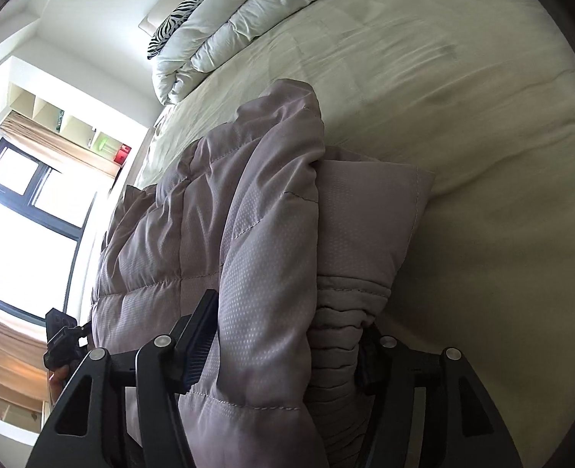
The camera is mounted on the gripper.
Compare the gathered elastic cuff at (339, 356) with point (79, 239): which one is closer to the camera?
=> The gathered elastic cuff at (339, 356).
